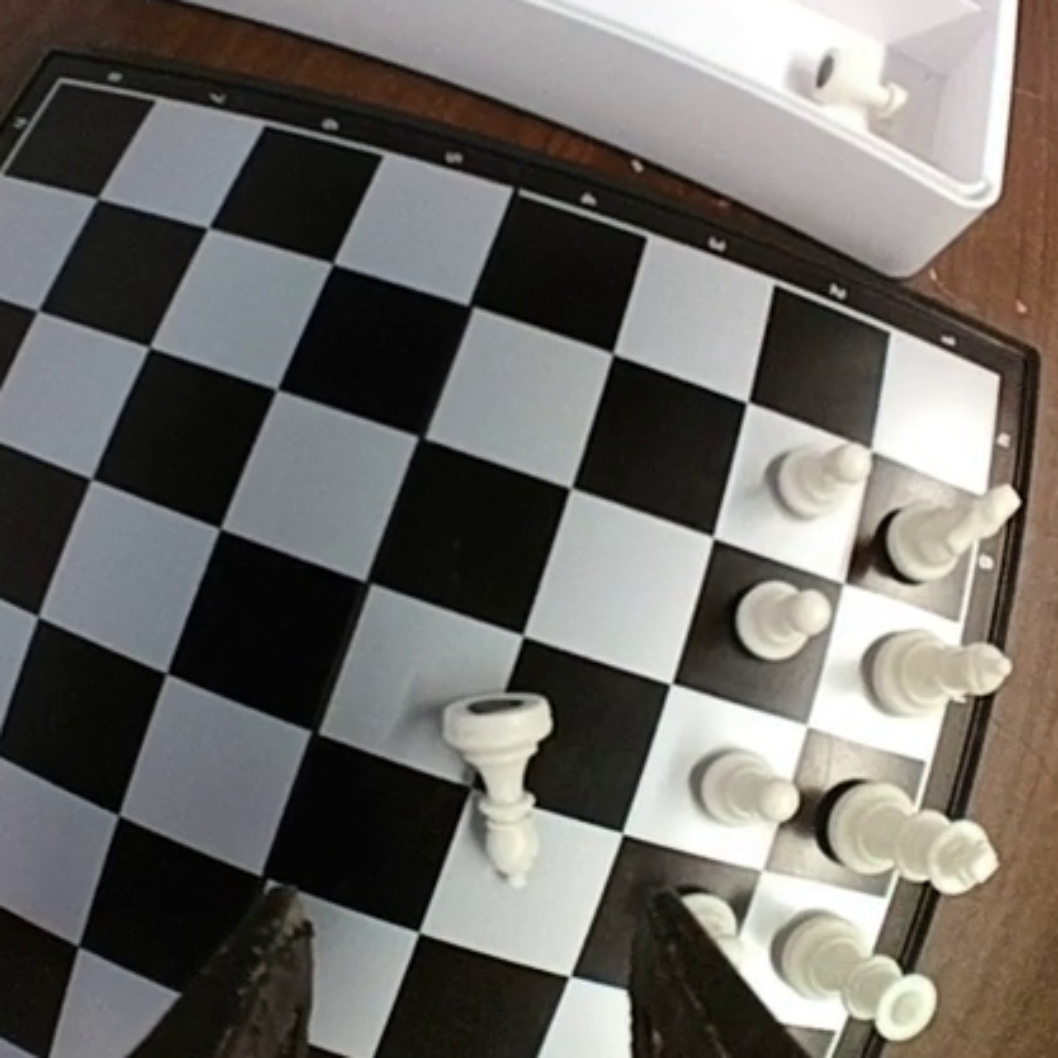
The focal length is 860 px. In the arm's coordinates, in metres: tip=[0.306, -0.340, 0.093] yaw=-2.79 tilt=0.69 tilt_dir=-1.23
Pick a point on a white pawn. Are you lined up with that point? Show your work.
White pawn: pixel (929, 534)
Spot straight below the gripper: (470, 848)
Error right in the image ≈ 0.096 m
Error up in the image ≈ 0.061 m
Image right, in the arm's axes = (cos(yaw), sin(yaw)) = (cos(-2.79), sin(-2.79)) = (-0.939, -0.344)
Image up, in the arm's axes = (-sin(yaw), cos(yaw)) = (0.344, -0.939)
Move = error right × image right + error up × image up = 0.096 × (-0.939, -0.344) + 0.061 × (0.344, -0.939) = (-0.069, -0.090) m
Target = tip + move = (0.306, -0.340) + (-0.069, -0.090) = (0.237, -0.430) m
Length of the move = √((-0.069)² + (-0.090)²) = 0.113 m
Lined up (within 0.02 m)? 0.113 ≥ 0.02, so no
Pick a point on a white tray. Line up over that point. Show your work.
White tray: pixel (653, 1)
Spot straight below the gripper: (470, 848)
Error right in the image ≈ 0.054 m
Error up in the image ≈ 0.224 m
Image right, in the arm's axes = (cos(yaw), sin(yaw)) = (cos(-2.79), sin(-2.79)) = (-0.939, -0.344)
Image up, in the arm's axes = (-sin(yaw), cos(yaw)) = (0.344, -0.939)
Move = error right × image right + error up × image up = 0.054 × (-0.939, -0.344) + 0.224 × (0.344, -0.939) = (0.026, -0.229) m
Target = tip + move = (0.306, -0.340) + (0.026, -0.229) = (0.332, -0.569) m
Length of the move = √(0.026² + (-0.229)²) = 0.230 m
Lined up before the move (within 0.02 m)? 0.230 ≥ 0.02, so no
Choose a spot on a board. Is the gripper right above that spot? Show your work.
Board: pixel (285, 424)
Spot straight below the gripper: (470, 848)
Error right in the image ≈ -0.038 m
Error up in the image ≈ 0.084 m
Image right, in the arm's axes = (cos(yaw), sin(yaw)) = (cos(-2.79), sin(-2.79)) = (-0.939, -0.344)
Image up, in the arm's axes = (-sin(yaw), cos(yaw)) = (0.344, -0.939)
Move = error right × image right + error up × image up = -0.038 × (-0.939, -0.344) + 0.084 × (0.344, -0.939) = (0.065, -0.066) m
Target = tip + move = (0.306, -0.340) + (0.065, -0.066) = (0.371, -0.406) m
Length of the move = √(0.065² + (-0.066)²) = 0.093 m
Lined up (within 0.02 m)? 0.093 ≥ 0.02, so no
